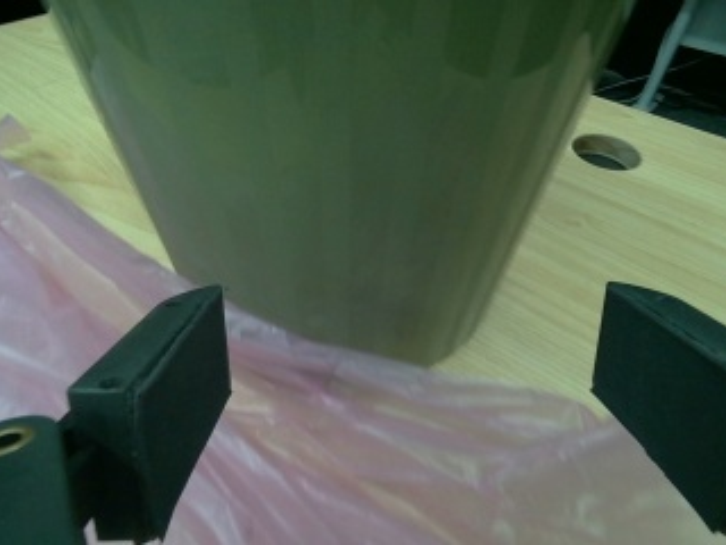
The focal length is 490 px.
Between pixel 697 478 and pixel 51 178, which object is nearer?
pixel 697 478

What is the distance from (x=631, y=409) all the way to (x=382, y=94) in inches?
3.39

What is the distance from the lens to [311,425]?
0.663ft

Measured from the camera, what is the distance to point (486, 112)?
0.125 meters

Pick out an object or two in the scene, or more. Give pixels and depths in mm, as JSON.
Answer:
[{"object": "bucket", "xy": [341, 171], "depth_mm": 139}, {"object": "bag", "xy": [26, 341], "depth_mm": 227}]

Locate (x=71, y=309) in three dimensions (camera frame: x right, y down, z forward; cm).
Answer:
(-14.2, 1.8, 24.1)

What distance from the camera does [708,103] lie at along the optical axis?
1761 mm

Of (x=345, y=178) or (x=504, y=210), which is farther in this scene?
(x=504, y=210)

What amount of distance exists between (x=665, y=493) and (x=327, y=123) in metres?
0.186

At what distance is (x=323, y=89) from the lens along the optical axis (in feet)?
0.397

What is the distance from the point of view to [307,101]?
12.4 cm

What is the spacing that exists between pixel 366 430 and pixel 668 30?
6.144 ft

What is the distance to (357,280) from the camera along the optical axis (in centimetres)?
17.6

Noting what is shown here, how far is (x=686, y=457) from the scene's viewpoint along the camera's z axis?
0.074 metres

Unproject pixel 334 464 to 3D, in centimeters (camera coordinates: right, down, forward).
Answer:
(-1.1, 7.5, 19.2)

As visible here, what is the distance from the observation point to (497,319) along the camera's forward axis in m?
0.247

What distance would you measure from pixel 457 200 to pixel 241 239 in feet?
0.252
